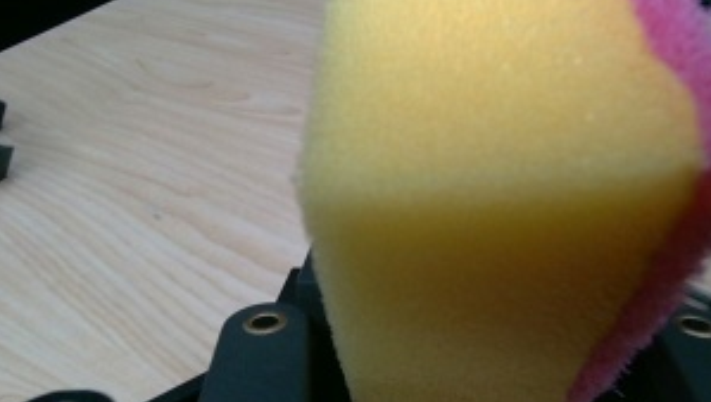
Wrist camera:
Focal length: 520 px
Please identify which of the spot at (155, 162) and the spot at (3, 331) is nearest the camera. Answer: The spot at (3, 331)
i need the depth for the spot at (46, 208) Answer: 32.5 cm
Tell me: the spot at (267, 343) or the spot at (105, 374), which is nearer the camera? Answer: The spot at (267, 343)
